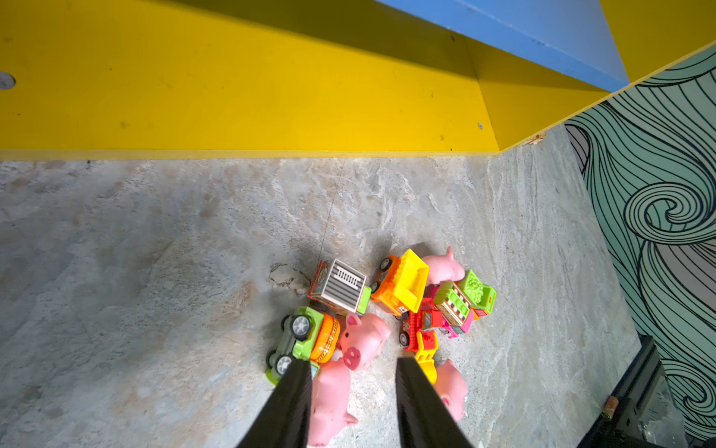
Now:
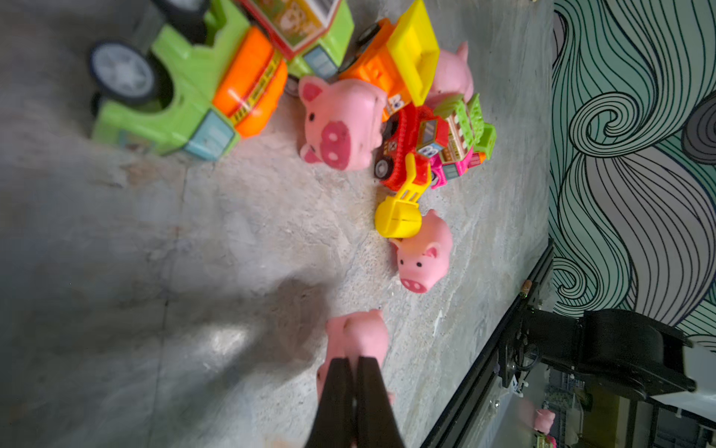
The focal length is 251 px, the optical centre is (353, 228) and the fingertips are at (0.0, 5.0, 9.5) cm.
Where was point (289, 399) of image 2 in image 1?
out of view
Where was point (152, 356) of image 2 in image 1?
out of view
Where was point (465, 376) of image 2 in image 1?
out of view
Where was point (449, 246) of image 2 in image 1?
[464, 391]
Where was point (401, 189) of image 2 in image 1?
[417, 354]
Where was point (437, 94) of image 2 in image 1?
[435, 285]
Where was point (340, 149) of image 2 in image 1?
[355, 362]
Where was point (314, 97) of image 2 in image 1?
[352, 324]
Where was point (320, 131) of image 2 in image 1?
[347, 348]
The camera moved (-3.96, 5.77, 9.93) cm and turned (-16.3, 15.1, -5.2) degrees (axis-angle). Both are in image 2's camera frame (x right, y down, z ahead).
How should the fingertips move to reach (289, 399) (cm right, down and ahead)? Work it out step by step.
Same point in image 1: out of view, so can't triangulate
Depth by eye ≈ 11.6 cm
Right of the camera ≈ -2.9 cm
Down from the camera ≈ 7.4 cm
Offset = (right, down, depth) - fingertips = (-2.9, 7.4, 11.6) - (0.0, 5.0, 9.5) = (-2.9, 2.4, 2.1) cm
Between the fingers? no
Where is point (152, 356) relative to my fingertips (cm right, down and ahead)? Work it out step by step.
Same point in image 1: out of view, so can't triangulate
Depth by eye ≈ 8.1 cm
Right of the camera ≈ -6.5 cm
Down from the camera ≈ 3.9 cm
Offset = (right, down, depth) - fingertips = (-6.5, 3.9, 8.1) - (0.0, 5.0, 9.5) = (-6.5, -1.1, -1.4) cm
Between the fingers? no
